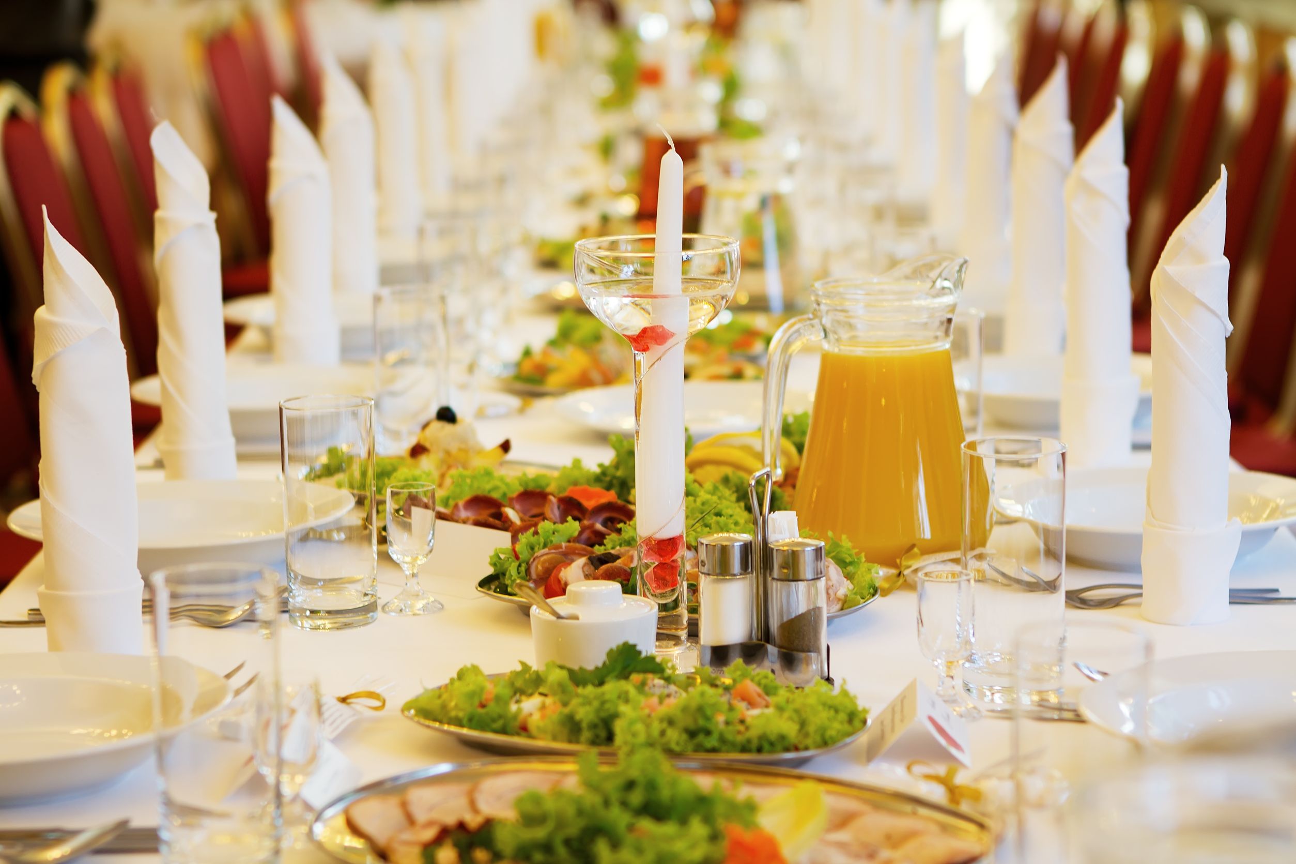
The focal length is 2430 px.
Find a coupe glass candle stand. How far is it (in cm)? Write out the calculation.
Location: (660, 390)
Edges: (648, 234), (667, 650)
Apparent size = √((667 − 648)² + (650 − 234)²) = 416 px
True size ≈ 26.9 cm
Depth = focal length × true size ÷ apparent size = 2430 × 26.9 ÷ 416 = 157.1 cm
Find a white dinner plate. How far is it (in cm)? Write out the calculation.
Location: (699, 407)
Edges: (559, 410), (810, 402)
Apparent size = √((810 − 559)² + (410 − 402)²) = 251 px
True size ≈ 23.4 cm
Depth = focal length × true size ÷ apparent size = 2430 × 23.4 ÷ 251 = 226.5 cm
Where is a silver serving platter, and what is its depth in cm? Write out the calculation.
Location: (606, 753)
Edges: (401, 714), (860, 737)
Apparent size = √((860 − 401)² + (737 − 714)²) = 460 px
True size ≈ 26.5 cm
Depth = focal length × true size ÷ apparent size = 2430 × 26.5 ÷ 460 = 140.0 cm
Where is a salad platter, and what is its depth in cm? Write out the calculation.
Location: (642, 712)
Edges: (404, 705), (867, 721)
Apparent size = √((867 − 404)² + (721 − 705)²) = 463 px
True size ≈ 26.7 cm
Depth = focal length × true size ÷ apparent size = 2430 × 26.7 ÷ 463 = 140.1 cm
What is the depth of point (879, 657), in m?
1.61
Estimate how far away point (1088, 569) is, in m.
1.79
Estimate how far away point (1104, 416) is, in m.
2.04
